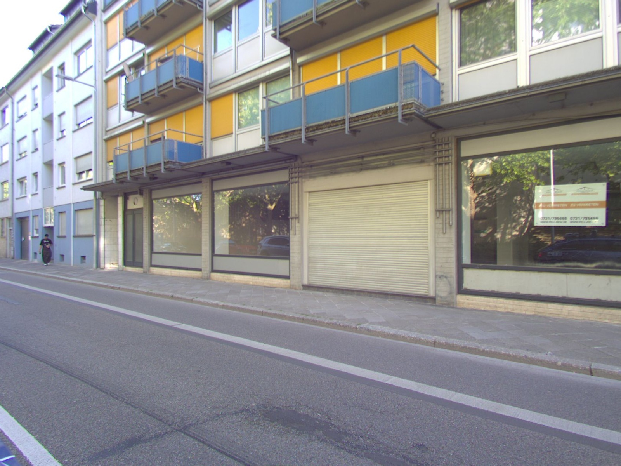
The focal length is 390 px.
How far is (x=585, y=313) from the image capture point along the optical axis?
6.83m

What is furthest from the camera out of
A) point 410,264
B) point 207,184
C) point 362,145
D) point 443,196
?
point 207,184

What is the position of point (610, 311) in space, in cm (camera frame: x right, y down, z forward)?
(482, 123, 662)

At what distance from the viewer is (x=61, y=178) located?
2179 centimetres

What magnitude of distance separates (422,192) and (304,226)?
10.7ft

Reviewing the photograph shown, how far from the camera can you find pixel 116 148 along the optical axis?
1423 cm

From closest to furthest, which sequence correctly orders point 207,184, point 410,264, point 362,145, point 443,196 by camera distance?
point 443,196 → point 410,264 → point 362,145 → point 207,184

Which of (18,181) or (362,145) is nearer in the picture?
(362,145)

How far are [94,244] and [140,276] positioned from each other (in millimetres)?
4936

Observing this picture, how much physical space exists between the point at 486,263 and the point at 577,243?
13.9 meters

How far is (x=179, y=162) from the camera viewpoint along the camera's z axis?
1222 centimetres

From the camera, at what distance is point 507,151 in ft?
24.8

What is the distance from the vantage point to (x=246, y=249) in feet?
64.3

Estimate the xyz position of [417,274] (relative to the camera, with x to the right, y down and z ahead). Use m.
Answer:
(2.31, 0.88, 8.57)

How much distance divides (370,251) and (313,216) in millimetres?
1887

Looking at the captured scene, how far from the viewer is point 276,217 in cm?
2137

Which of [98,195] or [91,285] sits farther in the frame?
[98,195]

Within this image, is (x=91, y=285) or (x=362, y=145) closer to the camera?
(x=362, y=145)

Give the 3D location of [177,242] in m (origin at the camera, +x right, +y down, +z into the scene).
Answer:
(-5.75, 0.42, 16.36)

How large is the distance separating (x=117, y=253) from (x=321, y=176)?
42.2 ft

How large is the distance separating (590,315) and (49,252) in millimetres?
24146

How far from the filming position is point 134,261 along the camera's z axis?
1607 cm

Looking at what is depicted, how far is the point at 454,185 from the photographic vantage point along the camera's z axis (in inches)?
315
